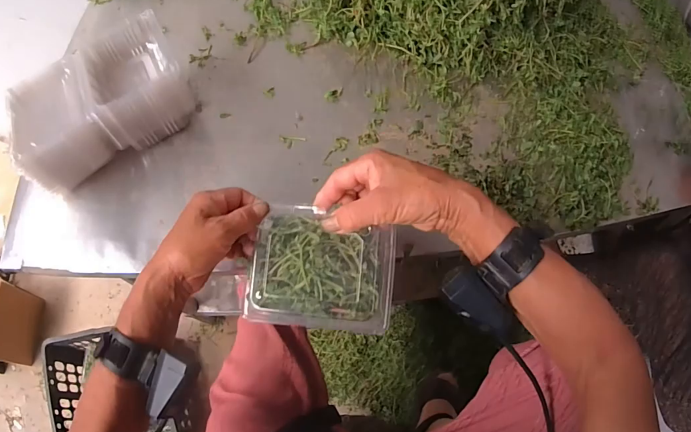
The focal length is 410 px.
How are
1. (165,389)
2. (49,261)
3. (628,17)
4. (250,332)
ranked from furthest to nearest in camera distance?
(628,17)
(250,332)
(49,261)
(165,389)

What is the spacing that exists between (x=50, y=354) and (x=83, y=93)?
0.896 metres

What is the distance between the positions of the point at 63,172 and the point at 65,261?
11.1cm

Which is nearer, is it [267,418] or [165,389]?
[165,389]

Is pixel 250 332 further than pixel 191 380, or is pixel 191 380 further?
pixel 191 380

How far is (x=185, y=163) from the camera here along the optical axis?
483 millimetres

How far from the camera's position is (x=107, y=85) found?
0.445 m

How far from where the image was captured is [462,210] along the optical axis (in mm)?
324

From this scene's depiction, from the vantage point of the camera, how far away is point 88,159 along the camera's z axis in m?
0.414

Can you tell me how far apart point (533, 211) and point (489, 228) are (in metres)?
0.175

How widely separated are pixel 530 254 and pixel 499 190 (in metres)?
0.166

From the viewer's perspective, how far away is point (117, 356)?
299mm

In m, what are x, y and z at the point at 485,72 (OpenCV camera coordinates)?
(0.209, -0.205, 0.548)

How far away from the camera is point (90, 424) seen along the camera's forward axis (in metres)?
0.270

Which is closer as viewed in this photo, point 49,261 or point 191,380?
point 49,261

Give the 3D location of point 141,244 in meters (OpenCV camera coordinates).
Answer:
(-0.234, 0.037, 0.429)

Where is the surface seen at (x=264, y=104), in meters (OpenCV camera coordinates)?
(-0.108, -0.148, 0.519)

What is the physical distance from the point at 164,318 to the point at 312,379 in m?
0.269

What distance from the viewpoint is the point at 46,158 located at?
1.218 feet

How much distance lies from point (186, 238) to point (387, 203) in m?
0.170

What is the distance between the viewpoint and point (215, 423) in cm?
44.6

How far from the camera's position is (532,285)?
0.307 m

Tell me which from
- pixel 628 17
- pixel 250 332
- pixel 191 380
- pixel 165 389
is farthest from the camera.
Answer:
pixel 191 380
